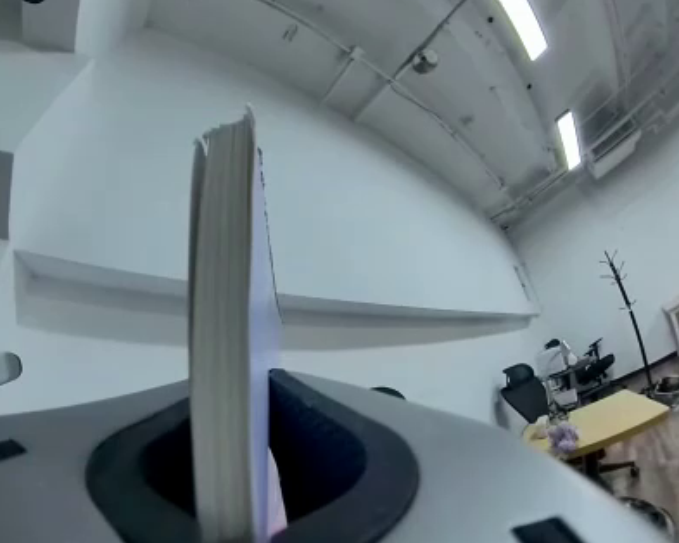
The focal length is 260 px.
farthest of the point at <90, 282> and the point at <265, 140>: The point at <265, 140>
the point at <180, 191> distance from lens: 681 millimetres
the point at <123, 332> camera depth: 547 millimetres
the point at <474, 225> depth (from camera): 3182 millimetres
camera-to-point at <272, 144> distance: 1118 millimetres
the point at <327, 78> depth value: 1651 millimetres
